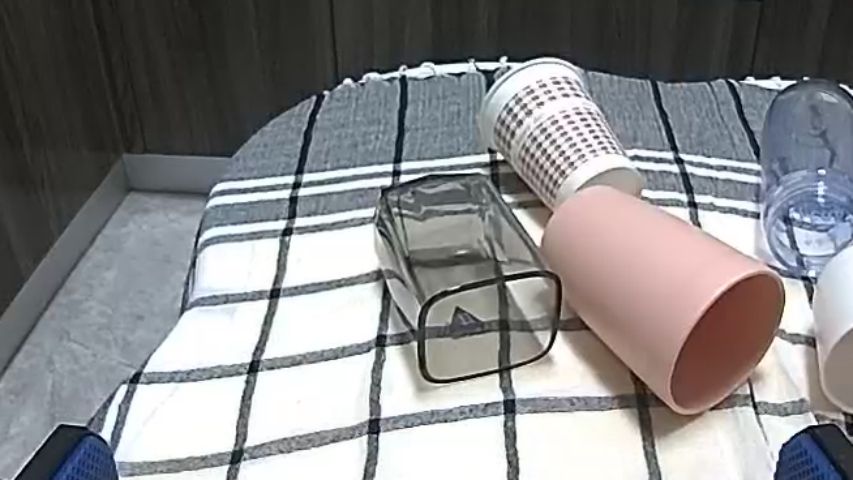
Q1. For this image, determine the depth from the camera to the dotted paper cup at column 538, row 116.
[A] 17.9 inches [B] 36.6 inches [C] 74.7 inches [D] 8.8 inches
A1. A

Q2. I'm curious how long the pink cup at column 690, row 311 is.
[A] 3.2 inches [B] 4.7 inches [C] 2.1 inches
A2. B

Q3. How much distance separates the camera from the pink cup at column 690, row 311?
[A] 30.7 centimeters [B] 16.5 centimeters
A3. A

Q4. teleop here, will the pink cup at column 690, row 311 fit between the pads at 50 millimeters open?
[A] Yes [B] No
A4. B

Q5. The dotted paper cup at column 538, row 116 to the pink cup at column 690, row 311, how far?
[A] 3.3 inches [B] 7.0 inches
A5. B

